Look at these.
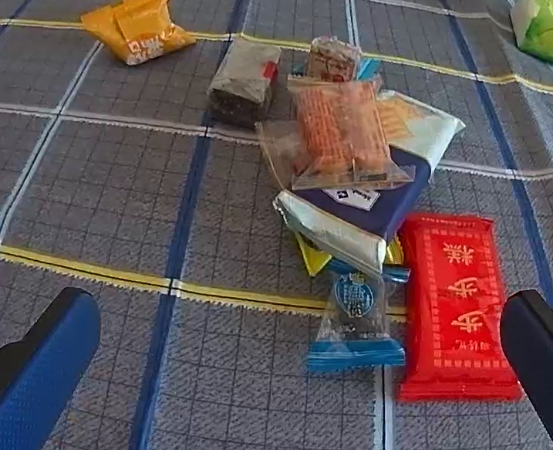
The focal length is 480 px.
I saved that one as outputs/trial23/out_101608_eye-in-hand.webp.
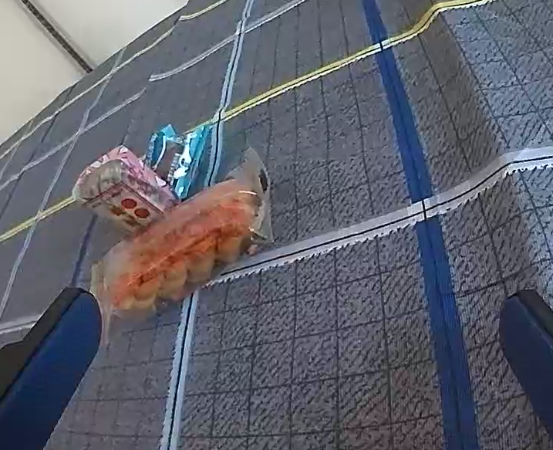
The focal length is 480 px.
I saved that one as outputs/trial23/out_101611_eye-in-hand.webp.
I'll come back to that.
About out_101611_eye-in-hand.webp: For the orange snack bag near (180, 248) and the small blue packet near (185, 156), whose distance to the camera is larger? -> small blue packet
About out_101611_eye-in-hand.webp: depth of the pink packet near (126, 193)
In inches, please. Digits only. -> 8.5
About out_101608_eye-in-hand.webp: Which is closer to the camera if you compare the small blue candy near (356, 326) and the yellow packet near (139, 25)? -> small blue candy
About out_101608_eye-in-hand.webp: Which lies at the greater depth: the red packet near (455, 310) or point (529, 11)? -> point (529, 11)
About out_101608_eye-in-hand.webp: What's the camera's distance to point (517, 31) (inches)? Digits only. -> 16.2
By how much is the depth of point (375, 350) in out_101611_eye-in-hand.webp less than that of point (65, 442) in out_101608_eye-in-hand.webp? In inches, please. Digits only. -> 1.6
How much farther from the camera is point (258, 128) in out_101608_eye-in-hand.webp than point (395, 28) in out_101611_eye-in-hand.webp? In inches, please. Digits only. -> 2.1
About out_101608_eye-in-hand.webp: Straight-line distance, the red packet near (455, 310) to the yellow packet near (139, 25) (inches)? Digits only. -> 11.1
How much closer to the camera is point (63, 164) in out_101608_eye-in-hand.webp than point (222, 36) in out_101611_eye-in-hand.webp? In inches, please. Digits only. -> 3.8
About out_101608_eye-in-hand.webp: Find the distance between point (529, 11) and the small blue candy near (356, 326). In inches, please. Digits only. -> 14.6
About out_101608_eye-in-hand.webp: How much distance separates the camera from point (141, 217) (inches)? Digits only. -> 10.1
